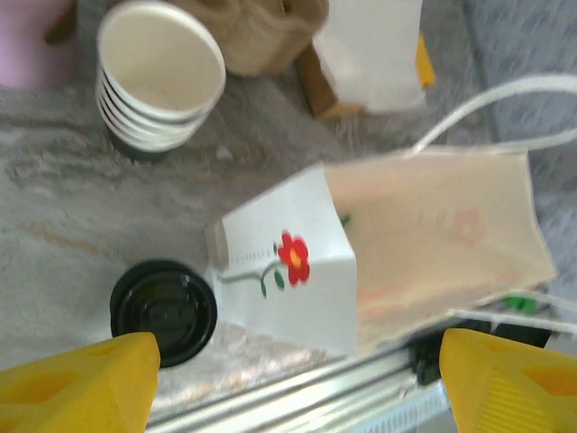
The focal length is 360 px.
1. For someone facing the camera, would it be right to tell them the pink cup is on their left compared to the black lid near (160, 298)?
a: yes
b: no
b
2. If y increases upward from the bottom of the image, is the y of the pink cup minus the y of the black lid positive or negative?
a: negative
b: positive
b
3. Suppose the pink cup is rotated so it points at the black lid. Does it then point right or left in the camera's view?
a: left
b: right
b
